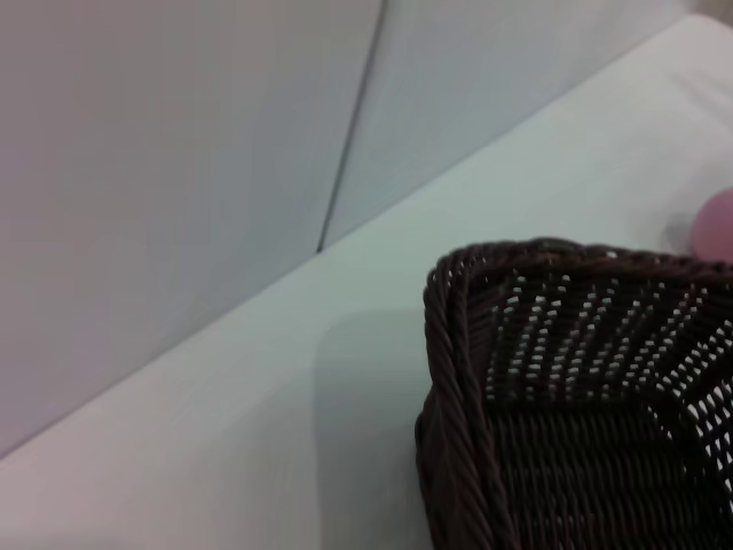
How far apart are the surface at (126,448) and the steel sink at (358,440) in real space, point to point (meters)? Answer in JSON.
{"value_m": null}

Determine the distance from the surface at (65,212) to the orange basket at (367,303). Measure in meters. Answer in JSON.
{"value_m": null}

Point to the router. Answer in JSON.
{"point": null}

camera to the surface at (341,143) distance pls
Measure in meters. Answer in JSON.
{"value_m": 0.375}

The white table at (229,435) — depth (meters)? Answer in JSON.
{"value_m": 0.379}

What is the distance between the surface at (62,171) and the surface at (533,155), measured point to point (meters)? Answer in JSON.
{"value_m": 0.398}

